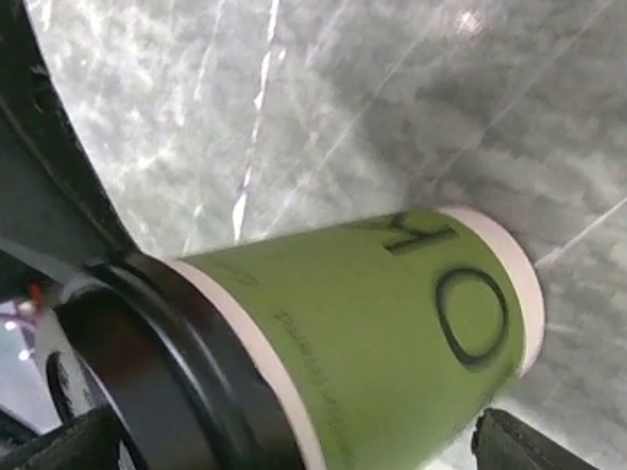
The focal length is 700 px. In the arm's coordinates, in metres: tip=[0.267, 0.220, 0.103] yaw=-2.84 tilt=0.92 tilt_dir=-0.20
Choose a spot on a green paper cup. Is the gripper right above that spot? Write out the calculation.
Green paper cup: at (384, 325)
Where the gripper would land: (508, 321)
Gap right in the image ≈ 0.004 m
Gap up in the image ≈ 0.017 m
Image right, in the arm's axes = (cos(yaw), sin(yaw)) = (cos(-2.84), sin(-2.84)) = (-0.955, -0.297)
Image up, in the arm's axes = (-sin(yaw), cos(yaw)) = (0.297, -0.955)
Move = gap right × image right + gap up × image up = 0.004 × (-0.955, -0.297) + 0.017 × (0.297, -0.955) = (0.001, -0.017) m
Goal = tip + move = (0.267, 0.220) + (0.001, -0.017) = (0.268, 0.203) m
Length of the move = √(0.001² + (-0.017)²) = 0.017 m
Lined up (within 0.02 m)? 0.017 < 0.02, so yes
